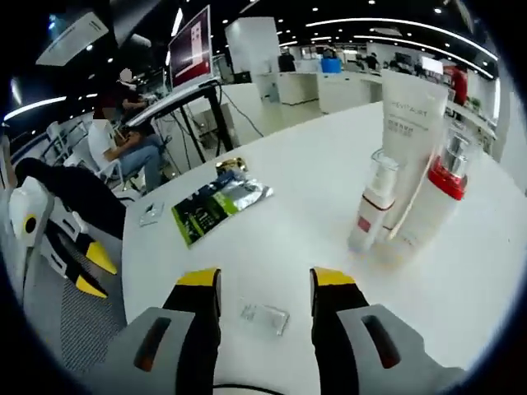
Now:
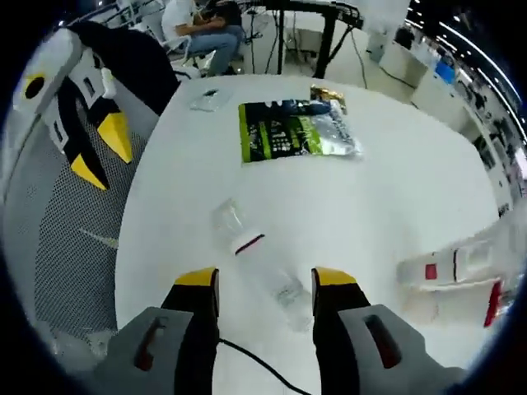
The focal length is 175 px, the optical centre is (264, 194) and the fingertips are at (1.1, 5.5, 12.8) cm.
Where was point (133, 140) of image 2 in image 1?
[112, 259]
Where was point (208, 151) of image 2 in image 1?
[164, 250]
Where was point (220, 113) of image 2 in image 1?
[161, 220]
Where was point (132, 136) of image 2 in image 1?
[110, 256]
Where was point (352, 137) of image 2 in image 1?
[257, 185]
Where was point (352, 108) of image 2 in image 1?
[251, 163]
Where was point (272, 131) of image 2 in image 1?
[198, 216]
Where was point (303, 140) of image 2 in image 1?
[220, 210]
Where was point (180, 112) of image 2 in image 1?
[134, 232]
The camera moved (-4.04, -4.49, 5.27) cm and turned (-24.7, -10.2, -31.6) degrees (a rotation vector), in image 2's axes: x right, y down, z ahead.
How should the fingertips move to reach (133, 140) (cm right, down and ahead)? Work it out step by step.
Same point in image 1: (112, 259)
Lens distortion: too large to triangulate
Estimated depth ~ 19.2 cm
Right of the camera ~ -19.1 cm
Down from the camera ~ -7.9 cm
Offset = (right, down, depth) - fingertips = (-19.1, -7.9, 19.2) - (1.1, 5.5, 12.8) = (-20.2, -13.4, 6.4) cm
Between the fingers? no
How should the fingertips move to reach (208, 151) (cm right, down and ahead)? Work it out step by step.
Same point in image 1: (164, 250)
Lens distortion: too large to triangulate
Estimated depth ~ 19.1 cm
Right of the camera ~ -6.5 cm
Down from the camera ~ -4.9 cm
Offset = (right, down, depth) - fingertips = (-6.5, -4.9, 19.1) - (1.1, 5.5, 12.8) = (-7.6, -10.4, 6.3) cm
Between the fingers? no
